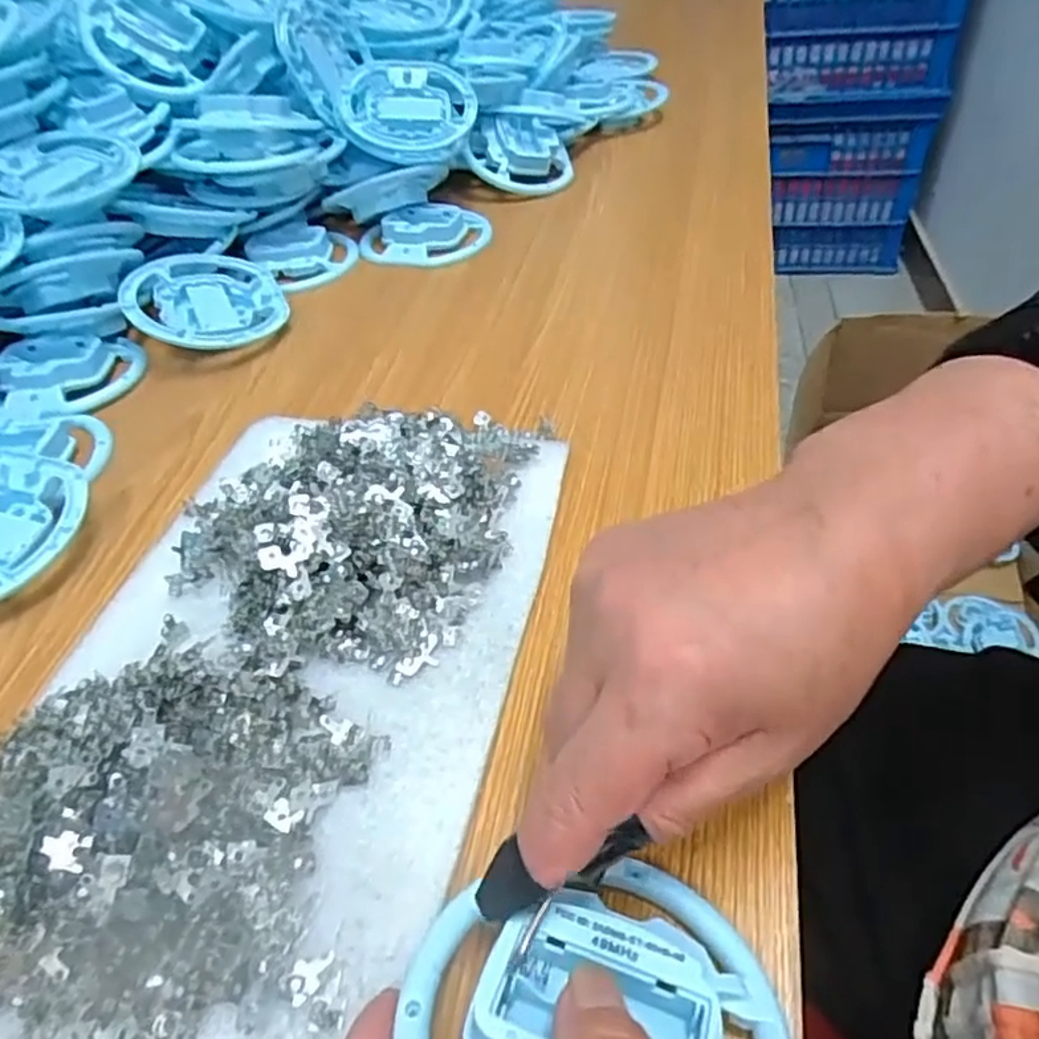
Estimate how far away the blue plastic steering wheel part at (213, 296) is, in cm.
53.3
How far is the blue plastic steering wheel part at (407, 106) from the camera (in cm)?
62.6
